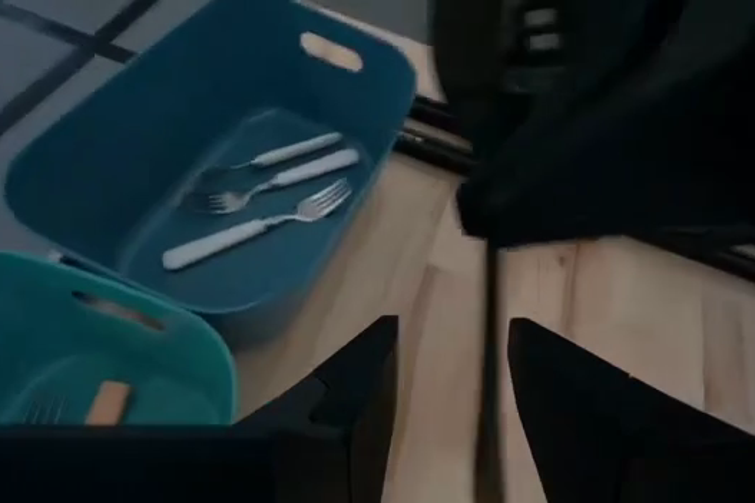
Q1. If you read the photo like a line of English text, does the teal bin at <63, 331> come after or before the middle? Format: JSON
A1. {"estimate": "before"}

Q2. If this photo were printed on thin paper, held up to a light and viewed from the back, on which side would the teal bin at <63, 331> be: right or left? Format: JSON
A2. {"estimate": "right"}

